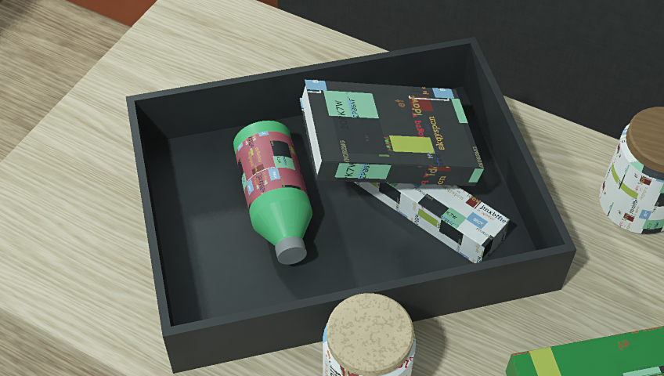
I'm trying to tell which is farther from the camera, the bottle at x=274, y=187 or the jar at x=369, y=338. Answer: The bottle
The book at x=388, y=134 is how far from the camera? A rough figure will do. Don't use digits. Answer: Thirty-eight inches
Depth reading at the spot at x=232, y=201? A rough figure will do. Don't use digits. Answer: Forty inches
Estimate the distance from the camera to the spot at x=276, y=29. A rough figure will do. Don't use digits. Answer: Forty-seven inches
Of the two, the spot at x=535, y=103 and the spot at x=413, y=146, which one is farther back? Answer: The spot at x=535, y=103
